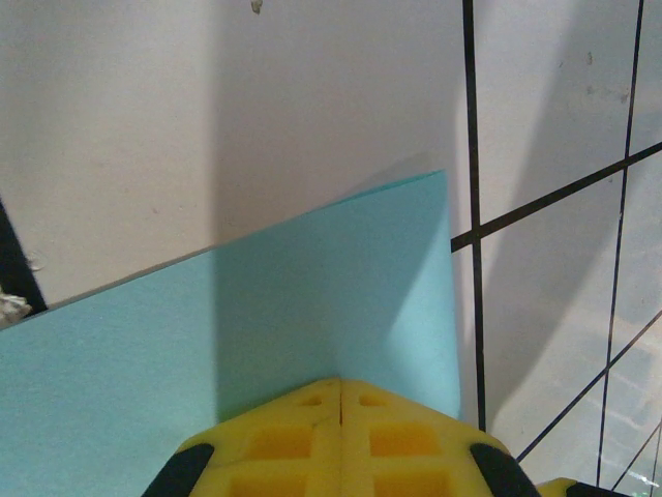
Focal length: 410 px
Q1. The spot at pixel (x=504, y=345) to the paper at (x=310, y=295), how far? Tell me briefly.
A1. My estimate is 0.083 m.

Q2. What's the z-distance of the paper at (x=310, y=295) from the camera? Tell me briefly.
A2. Looks like 0.085 m.

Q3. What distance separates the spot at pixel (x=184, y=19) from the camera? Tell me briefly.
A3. About 0.061 m from the camera.

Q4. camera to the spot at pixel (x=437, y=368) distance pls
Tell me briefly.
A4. It's 0.116 m away.

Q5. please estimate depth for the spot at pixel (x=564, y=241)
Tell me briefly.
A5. Around 0.146 m.

